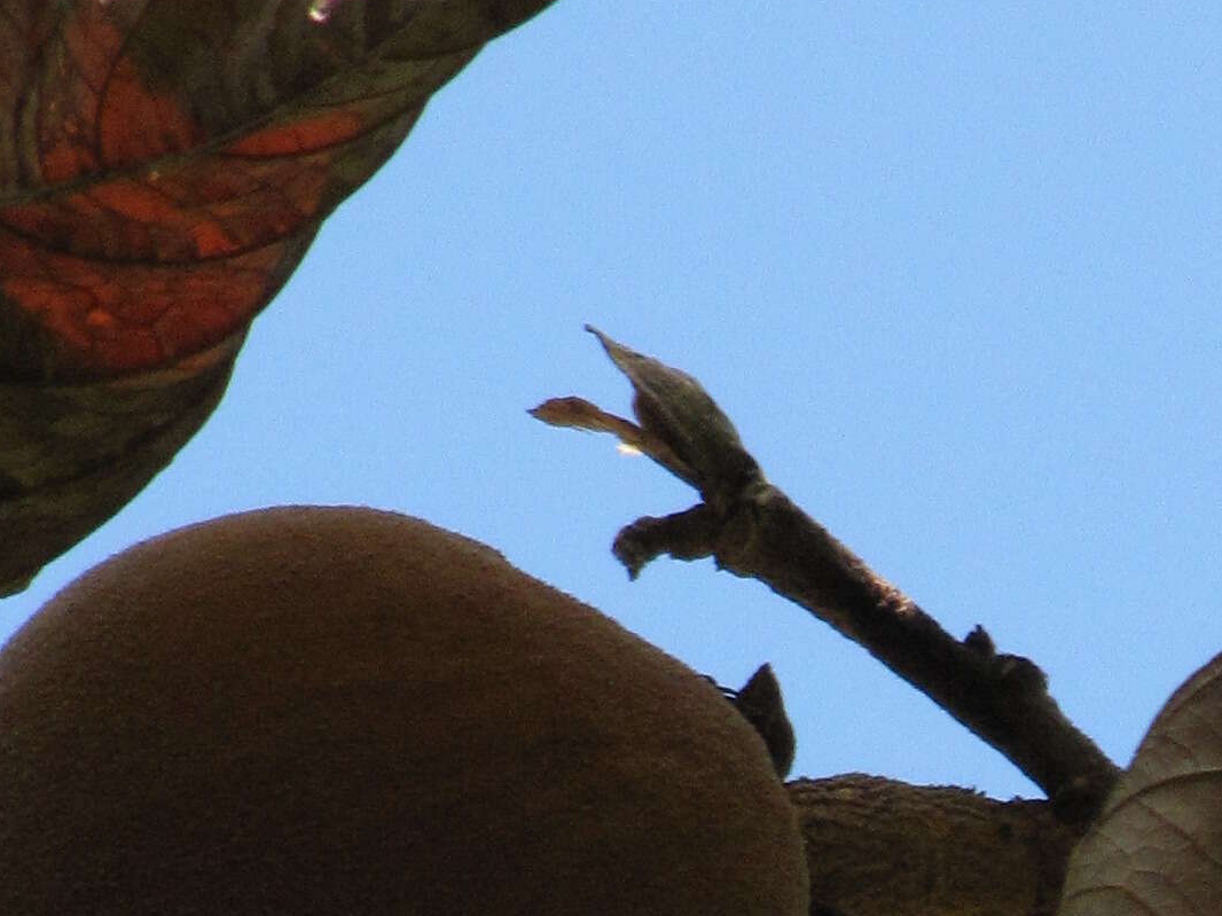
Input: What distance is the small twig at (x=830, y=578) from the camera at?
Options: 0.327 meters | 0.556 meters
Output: 0.556 meters
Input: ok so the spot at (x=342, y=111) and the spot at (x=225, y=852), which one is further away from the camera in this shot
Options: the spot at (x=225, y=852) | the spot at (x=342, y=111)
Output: the spot at (x=225, y=852)
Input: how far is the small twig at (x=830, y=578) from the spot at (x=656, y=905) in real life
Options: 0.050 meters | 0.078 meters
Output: 0.050 meters
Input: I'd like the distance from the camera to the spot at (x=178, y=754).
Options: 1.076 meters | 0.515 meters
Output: 0.515 meters
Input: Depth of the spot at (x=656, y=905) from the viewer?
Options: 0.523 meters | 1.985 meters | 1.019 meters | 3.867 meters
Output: 0.523 meters
